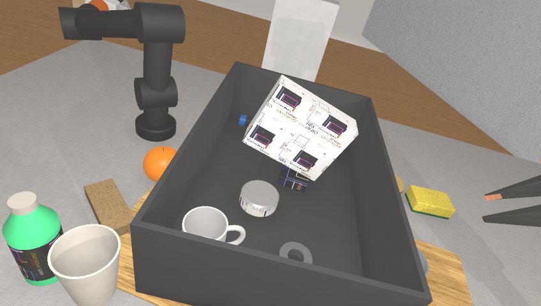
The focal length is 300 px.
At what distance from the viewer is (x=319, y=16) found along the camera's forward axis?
1.638 metres

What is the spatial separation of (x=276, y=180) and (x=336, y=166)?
0.203m

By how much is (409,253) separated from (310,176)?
0.320m

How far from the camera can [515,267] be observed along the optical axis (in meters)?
0.716

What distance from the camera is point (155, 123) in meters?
0.768

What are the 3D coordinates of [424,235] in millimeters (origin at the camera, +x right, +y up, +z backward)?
(370, -198, -732)

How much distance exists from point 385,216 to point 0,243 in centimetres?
66.1

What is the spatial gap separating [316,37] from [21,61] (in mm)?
2146

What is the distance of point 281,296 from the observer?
43.6cm

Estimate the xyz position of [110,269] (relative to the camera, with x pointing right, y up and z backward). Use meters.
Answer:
(-0.216, -0.157, -0.410)

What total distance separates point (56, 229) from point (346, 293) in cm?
41.2

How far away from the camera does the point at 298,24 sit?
1.680 metres

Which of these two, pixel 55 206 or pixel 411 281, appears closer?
pixel 411 281

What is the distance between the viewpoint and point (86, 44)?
1.119m

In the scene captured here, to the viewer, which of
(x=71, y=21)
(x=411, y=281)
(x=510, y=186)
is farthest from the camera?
(x=71, y=21)

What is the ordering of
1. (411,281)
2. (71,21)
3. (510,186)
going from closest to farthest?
(411,281)
(510,186)
(71,21)

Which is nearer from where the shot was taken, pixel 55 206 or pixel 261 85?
pixel 55 206

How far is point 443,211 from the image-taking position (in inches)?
30.73

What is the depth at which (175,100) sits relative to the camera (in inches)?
29.26

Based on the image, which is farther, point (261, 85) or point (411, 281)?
point (261, 85)

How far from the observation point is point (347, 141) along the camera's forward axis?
0.675 metres

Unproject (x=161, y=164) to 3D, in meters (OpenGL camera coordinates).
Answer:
(-0.225, -0.024, -0.626)

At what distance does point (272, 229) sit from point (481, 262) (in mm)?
497
